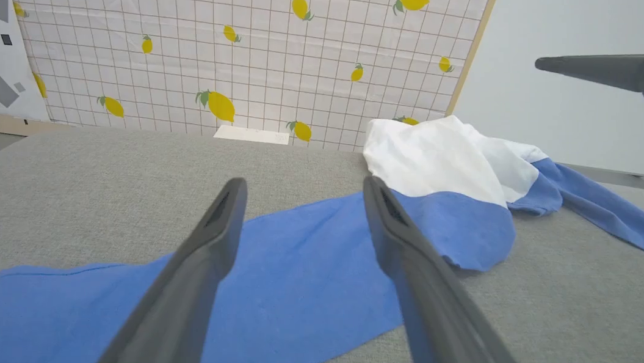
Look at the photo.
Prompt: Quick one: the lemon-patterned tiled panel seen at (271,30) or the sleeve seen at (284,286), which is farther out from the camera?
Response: The lemon-patterned tiled panel.

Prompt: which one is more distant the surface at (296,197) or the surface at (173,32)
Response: The surface at (173,32).

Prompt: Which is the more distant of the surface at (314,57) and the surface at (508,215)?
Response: The surface at (314,57).

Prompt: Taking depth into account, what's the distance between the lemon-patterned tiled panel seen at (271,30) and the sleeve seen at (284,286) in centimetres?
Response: About 73.1 centimeters.

